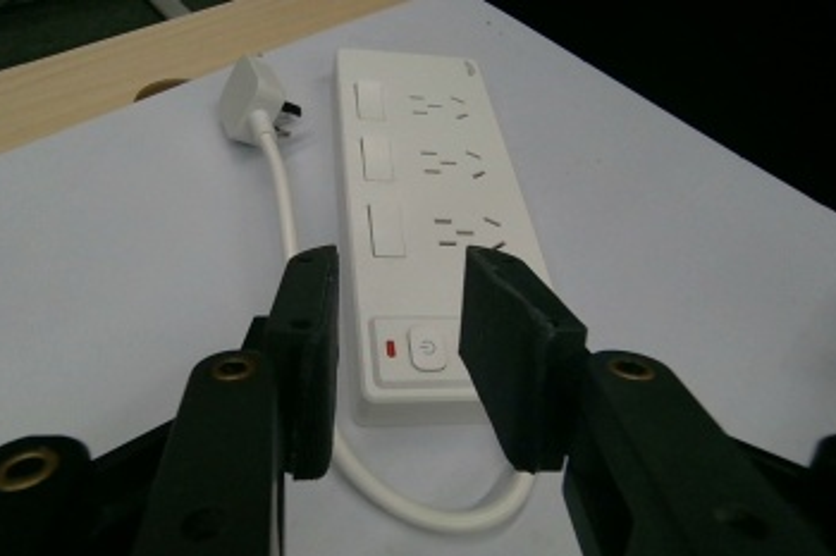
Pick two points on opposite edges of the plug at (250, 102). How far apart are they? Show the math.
True span ≈ 3.9 cm
Edge pixels: (222, 128), (278, 79)
Span in the image = √((278 - 222)² + (128 - 79)²) = 74 px
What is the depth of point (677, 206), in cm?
29.8
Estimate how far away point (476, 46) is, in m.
0.365
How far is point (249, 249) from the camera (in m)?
0.238
